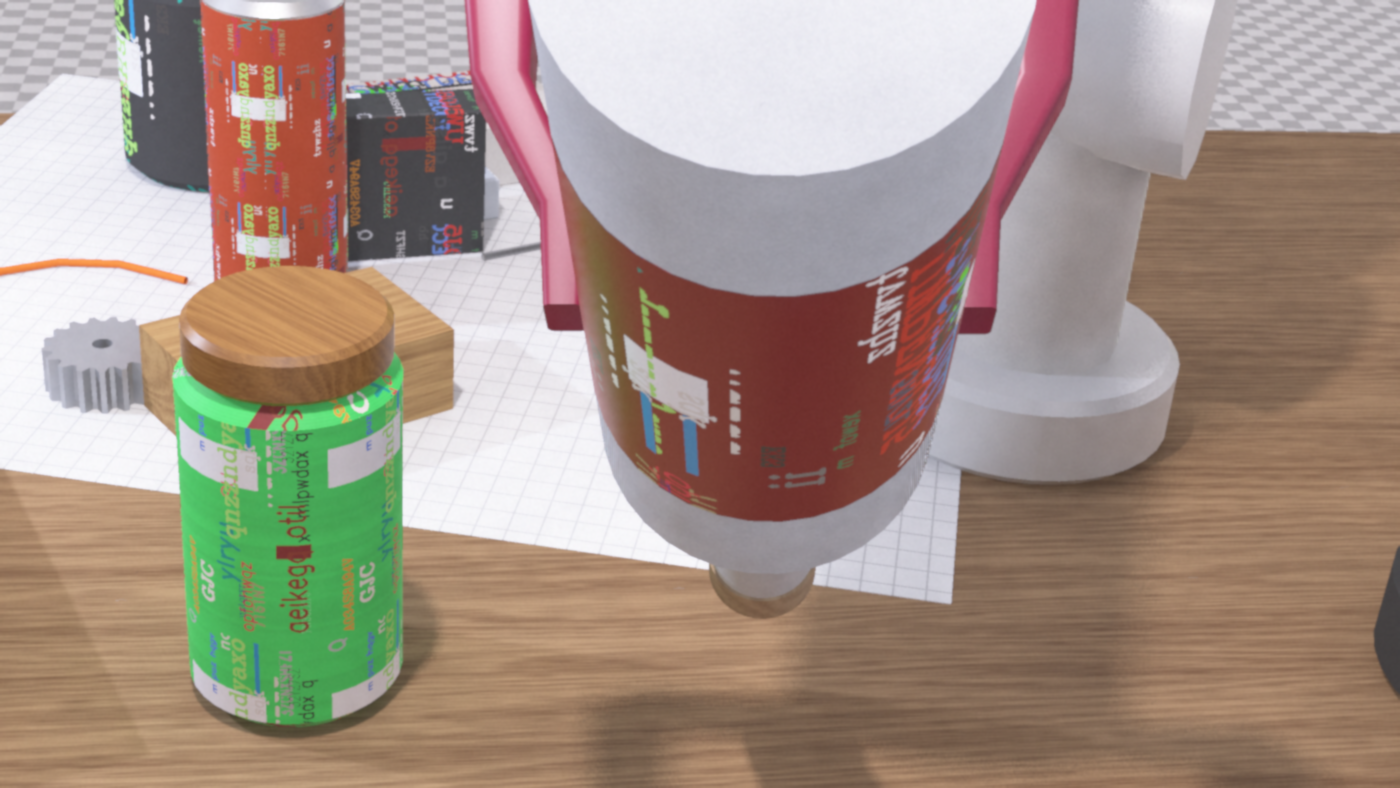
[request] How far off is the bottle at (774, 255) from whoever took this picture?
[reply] 31.7 centimetres
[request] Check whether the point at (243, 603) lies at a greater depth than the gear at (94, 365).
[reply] No
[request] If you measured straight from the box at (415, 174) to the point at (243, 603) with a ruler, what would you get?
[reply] 32.2 centimetres
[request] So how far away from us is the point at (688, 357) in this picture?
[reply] 36.1 centimetres
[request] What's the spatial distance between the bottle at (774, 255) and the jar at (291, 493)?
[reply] 28.6 centimetres
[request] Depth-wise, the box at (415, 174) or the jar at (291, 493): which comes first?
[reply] The jar
